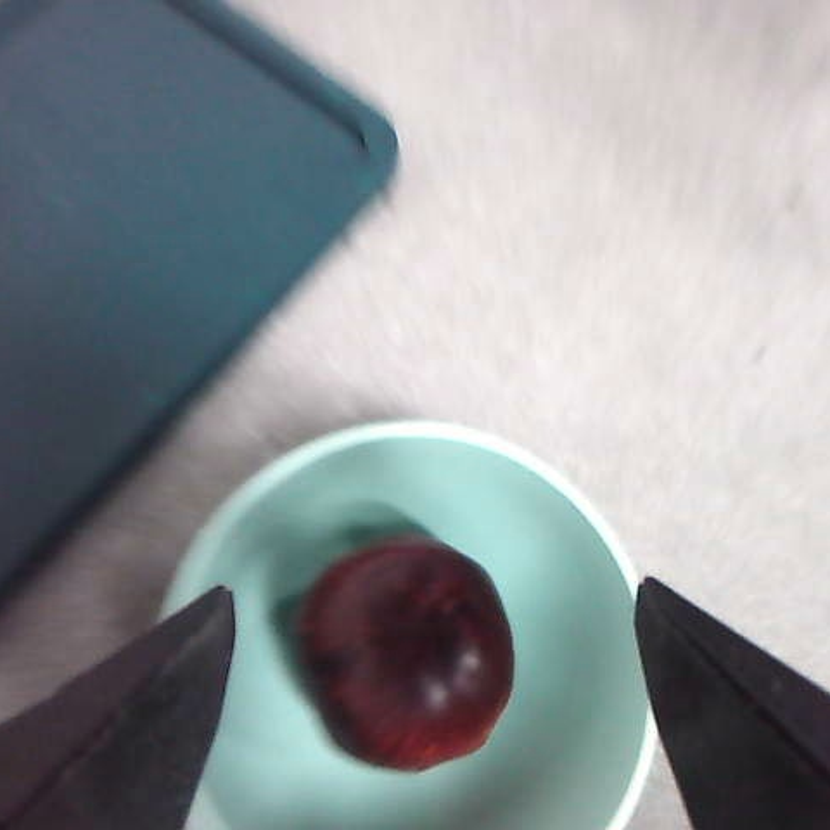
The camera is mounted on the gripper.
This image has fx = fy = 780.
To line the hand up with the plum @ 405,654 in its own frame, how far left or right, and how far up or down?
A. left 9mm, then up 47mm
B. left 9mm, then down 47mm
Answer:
B.
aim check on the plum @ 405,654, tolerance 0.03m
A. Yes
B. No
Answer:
B.
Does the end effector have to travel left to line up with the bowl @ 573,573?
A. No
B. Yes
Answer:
A.
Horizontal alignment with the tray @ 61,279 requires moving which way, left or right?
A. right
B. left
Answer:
B.
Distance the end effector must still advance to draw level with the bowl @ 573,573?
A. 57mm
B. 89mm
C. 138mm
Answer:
B.
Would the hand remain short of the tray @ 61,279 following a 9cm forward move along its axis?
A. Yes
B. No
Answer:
A.
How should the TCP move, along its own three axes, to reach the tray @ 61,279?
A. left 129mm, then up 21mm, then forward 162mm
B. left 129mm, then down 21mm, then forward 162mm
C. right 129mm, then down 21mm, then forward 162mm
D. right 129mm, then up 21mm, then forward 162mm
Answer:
A.
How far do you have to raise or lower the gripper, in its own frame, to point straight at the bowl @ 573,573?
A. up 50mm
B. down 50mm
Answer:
B.
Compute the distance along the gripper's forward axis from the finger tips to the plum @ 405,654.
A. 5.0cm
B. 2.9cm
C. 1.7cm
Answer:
A.
